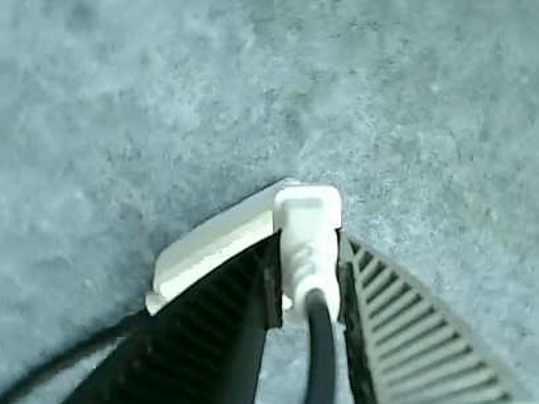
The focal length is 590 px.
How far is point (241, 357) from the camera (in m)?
0.096
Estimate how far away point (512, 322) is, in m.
0.219
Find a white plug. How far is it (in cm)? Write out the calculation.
Position in the image: (307, 211)
Endpoints: (281, 253), (337, 253)
Size in the image = 337 - 281 = 56 px
Real size ≈ 1.2 cm
Distance from the camera = focal length * real size / size in the image = 590 * 1.2 / 56 = 12.6 cm
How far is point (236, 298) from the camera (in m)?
0.109
